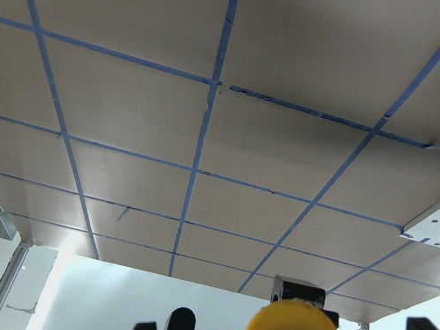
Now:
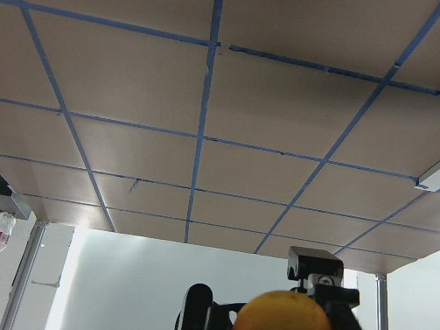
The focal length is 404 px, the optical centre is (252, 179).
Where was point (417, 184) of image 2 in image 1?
[402, 232]
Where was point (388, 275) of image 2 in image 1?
[371, 324]
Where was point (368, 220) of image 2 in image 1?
[354, 265]
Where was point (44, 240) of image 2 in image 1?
[25, 262]
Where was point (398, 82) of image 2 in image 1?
[387, 133]
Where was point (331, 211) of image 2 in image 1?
[317, 254]
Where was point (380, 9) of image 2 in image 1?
[373, 64]
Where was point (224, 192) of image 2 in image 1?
[213, 226]
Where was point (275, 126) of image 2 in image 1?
[267, 165]
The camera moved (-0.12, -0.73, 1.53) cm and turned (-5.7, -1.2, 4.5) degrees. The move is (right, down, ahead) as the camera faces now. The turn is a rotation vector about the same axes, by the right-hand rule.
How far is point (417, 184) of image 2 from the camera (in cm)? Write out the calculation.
Match in image 1: (402, 232)
Lens distortion: small
With the camera's turn undone = (402, 232) rotated by (5.7, 1.2, -4.5) degrees = (413, 180)
Parallax in x = 413 - 417 = -4 px, too small to triangulate
Depth by eye ~ 78.7 cm
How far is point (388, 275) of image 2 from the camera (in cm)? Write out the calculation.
Match in image 1: (371, 324)
Lens distortion: small
With the camera's turn undone = (371, 324) rotated by (5.7, 1.2, -4.5) degrees = (386, 271)
Parallax in y = 271 - 275 = -4 px, too small to triangulate
Depth by eye ~ 149.8 cm
